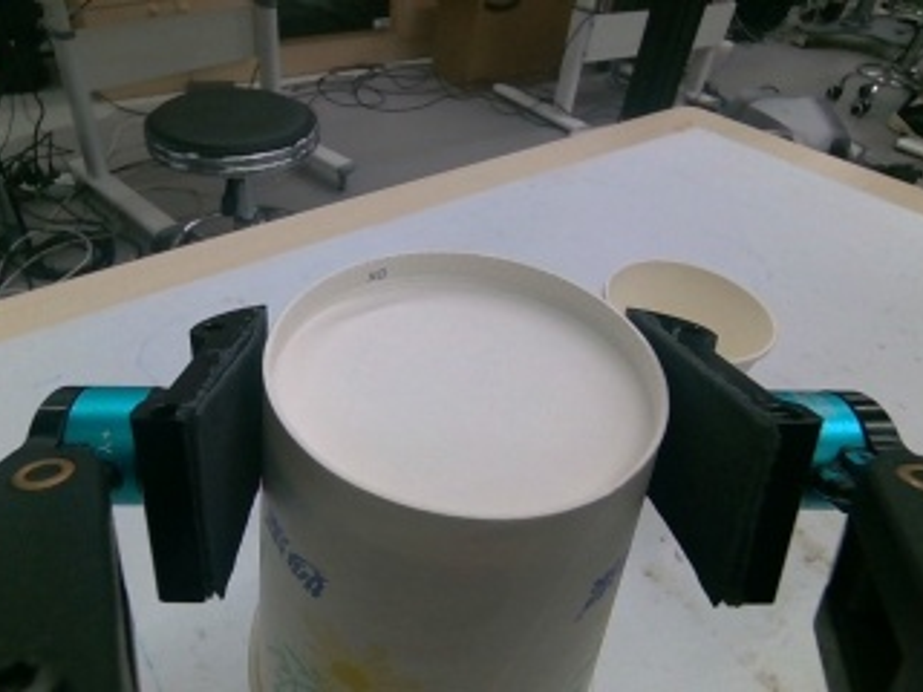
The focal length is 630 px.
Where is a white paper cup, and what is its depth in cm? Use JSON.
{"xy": [676, 289], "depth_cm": 29.3}
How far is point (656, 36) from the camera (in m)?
1.320
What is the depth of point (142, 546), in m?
0.258
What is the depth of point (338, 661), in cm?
8.9
